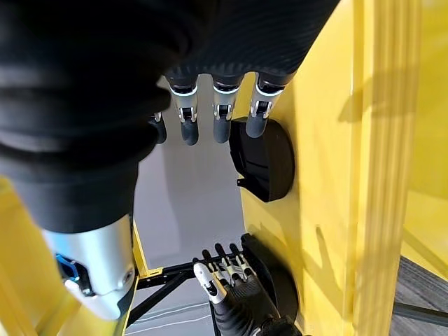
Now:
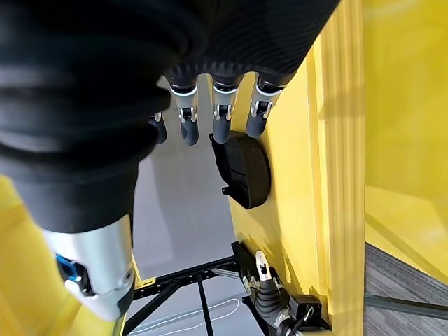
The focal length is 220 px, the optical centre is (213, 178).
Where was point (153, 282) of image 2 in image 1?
[160, 272]
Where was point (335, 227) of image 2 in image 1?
[371, 225]
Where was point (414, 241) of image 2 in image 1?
[437, 247]
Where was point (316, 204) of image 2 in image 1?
[350, 199]
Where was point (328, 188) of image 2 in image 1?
[367, 181]
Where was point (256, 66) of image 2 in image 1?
on the gripper
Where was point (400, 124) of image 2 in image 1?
[433, 121]
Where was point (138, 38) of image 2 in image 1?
on the gripper
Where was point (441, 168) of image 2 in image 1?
out of view
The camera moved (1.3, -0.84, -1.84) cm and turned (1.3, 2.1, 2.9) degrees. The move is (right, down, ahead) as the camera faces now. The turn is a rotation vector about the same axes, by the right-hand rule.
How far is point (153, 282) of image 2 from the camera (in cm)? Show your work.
In image 1: (160, 272)
Lens distortion: small
Corrected for the turn = (160, 272) rotated by (-1.3, -2.1, -2.9) degrees = (156, 282)
Disparity in x = 156 - 153 = 3 px, too small to triangulate
Depth by eye: about 72.1 cm
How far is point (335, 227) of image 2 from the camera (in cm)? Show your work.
In image 1: (371, 225)
Lens distortion: small
Corrected for the turn = (371, 225) rotated by (-1.3, -2.1, -2.9) degrees = (362, 221)
Disparity in x = 362 - 335 = 27 px
Pixels from centre = 362 - 213 = 149 px
Depth = (focal length * move right - pixels from centre * move ahead) / disparity = (220 * 1.3 - 149 * (-1.84)) / 27 = (286 - (-274.16)) / 27 = 560.16 / 27 = 20.7 cm
